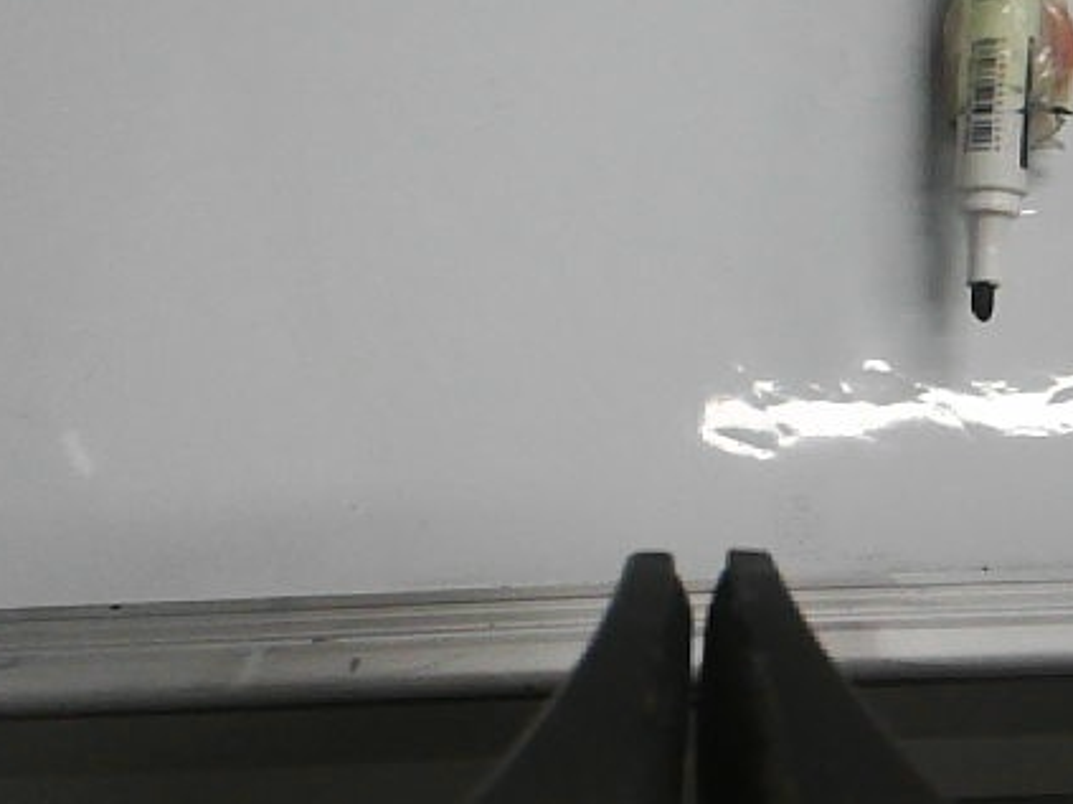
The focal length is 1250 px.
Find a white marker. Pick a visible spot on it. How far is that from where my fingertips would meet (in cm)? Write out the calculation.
Where the fingertips would meet: at (694, 642), depth ≈ 11.6 cm
White marker: at (998, 1), depth ≈ 25.7 cm
Forward = object depth − fingertip depth = 25.7 − 11.6 = 14.1 cm
Right of the fingertips ≈ 6.2 cm
Down from the fingertips ≈ -9.1 cm
Distance = √(forward² + right² + down²) = √(14.1² + 6.2² + (-9.1)²) = 17.9 cm
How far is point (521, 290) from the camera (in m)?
0.271
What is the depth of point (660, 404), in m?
0.270
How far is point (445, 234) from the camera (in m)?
0.272
